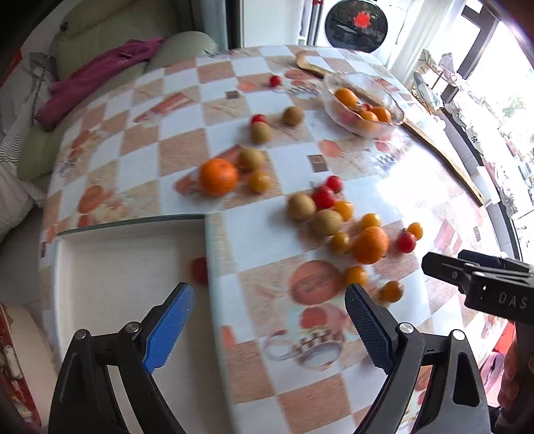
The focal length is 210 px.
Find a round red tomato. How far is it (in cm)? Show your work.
Location: (199, 269)
Endpoints: (197, 257), (199, 285)
Apparent span = √((199 − 197)² + (285 − 257)²) = 28 px
Real span ≈ 2.6 cm
Depth = focal length × real span ÷ apparent span = 210 × 2.6 ÷ 28 = 19.5 cm
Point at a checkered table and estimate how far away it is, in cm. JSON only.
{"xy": [383, 186], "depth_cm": 22.4}
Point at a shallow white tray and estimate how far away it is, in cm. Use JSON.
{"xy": [99, 233], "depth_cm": 16.6}
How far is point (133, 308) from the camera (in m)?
0.159
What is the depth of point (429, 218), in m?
0.214
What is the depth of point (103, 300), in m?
0.157
